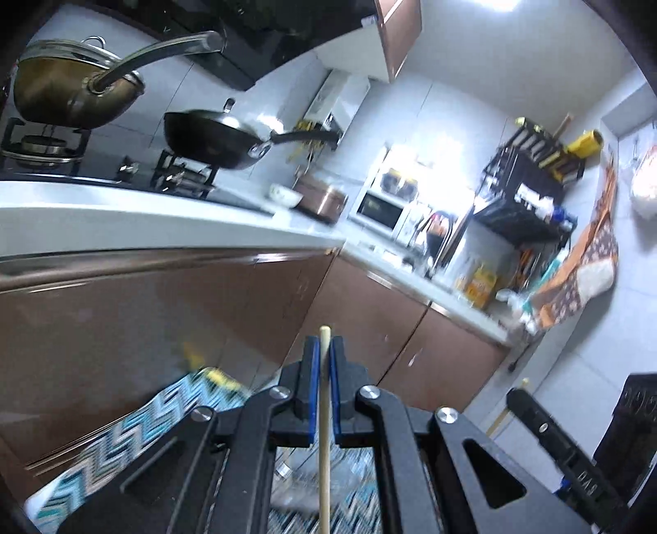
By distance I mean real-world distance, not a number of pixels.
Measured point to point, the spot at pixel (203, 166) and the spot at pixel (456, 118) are 5.4 feet apart.
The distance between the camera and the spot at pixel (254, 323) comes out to 2.2 feet.
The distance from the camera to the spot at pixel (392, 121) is 4.8 feet.
